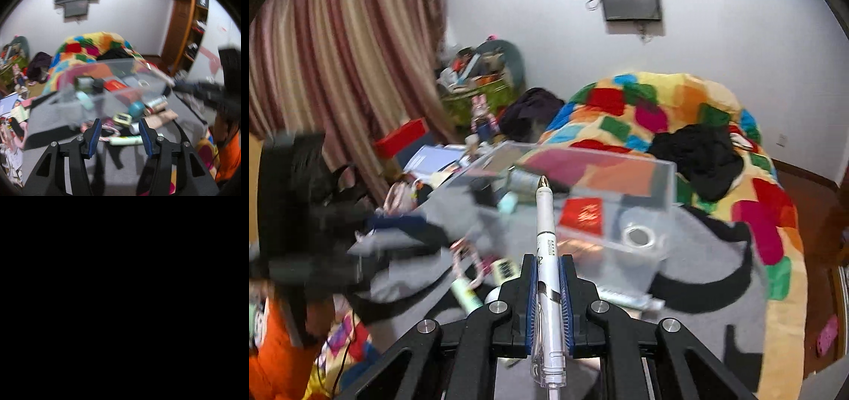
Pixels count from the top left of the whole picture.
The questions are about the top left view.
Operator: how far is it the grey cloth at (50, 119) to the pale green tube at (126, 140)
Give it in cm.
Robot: 18.5 cm.
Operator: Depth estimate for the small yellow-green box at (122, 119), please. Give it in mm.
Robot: 189 mm.
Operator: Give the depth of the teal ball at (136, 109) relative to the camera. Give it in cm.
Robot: 19.0 cm.
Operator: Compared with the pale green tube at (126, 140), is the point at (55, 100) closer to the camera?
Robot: No.
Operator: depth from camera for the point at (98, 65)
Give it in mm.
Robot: 266 mm.
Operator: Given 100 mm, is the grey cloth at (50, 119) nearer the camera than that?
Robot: No.
